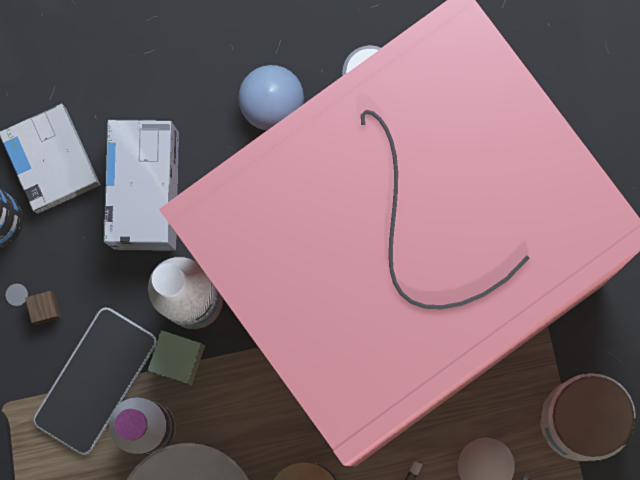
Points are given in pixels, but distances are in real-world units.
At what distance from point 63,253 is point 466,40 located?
601mm

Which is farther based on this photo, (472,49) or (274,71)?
(274,71)

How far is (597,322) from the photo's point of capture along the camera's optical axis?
2119 mm

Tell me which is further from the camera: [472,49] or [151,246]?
[151,246]

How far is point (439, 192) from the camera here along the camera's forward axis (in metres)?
1.71

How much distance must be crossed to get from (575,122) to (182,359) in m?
0.47

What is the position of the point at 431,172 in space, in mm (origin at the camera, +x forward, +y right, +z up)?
(1714, 92, 56)

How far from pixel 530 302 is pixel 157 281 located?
0.38 metres

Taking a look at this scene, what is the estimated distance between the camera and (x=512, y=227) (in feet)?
5.60

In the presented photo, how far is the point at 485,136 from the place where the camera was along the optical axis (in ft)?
5.63

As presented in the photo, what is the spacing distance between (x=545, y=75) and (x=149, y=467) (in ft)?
1.87

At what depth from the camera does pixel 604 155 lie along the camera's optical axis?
213.8 cm

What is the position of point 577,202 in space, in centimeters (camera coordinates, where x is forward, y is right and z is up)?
(170.7, 21.1, 3.1)

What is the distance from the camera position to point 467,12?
1.73 metres

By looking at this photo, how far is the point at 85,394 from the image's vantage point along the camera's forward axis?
83.59 inches

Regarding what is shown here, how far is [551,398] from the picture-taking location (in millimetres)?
2002

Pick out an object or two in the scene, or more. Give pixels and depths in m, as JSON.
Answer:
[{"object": "cube", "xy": [43, 307], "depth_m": 2.117}, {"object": "box", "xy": [49, 158], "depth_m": 2.132}]
